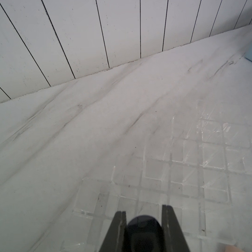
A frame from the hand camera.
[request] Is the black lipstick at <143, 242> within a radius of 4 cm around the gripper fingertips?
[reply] Yes.
